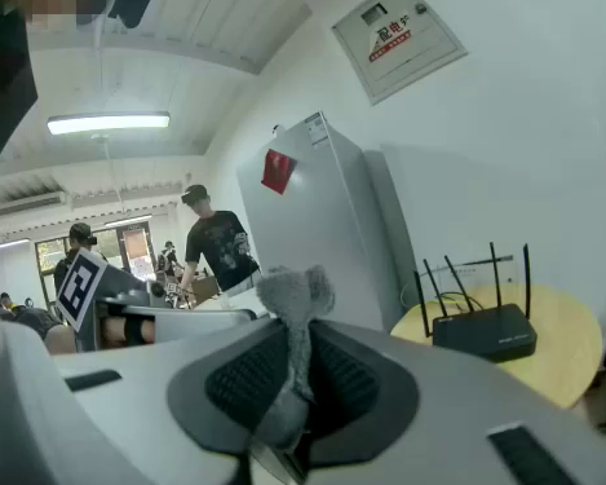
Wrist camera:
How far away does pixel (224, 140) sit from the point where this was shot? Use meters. about 2.377 meters
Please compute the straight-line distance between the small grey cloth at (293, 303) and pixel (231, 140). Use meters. about 2.671 meters
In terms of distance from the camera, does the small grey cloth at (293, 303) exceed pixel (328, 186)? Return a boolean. false
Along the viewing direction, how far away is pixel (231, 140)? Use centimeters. about 222.3 centimeters
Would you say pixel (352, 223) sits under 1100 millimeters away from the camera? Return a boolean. true
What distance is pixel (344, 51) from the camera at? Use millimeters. about 768 millimeters
